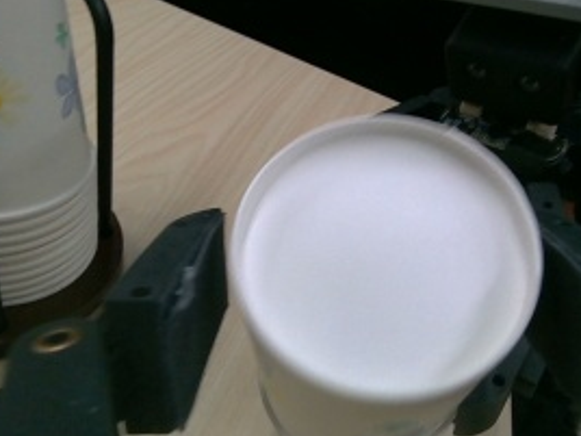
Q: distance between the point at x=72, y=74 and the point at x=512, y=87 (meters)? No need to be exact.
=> 0.15
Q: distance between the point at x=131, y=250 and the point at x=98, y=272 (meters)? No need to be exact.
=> 0.03
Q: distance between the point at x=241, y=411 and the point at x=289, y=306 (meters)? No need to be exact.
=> 0.15
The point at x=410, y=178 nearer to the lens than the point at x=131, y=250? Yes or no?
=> Yes.
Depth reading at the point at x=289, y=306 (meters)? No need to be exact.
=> 0.08
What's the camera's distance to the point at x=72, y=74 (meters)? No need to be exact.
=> 0.17
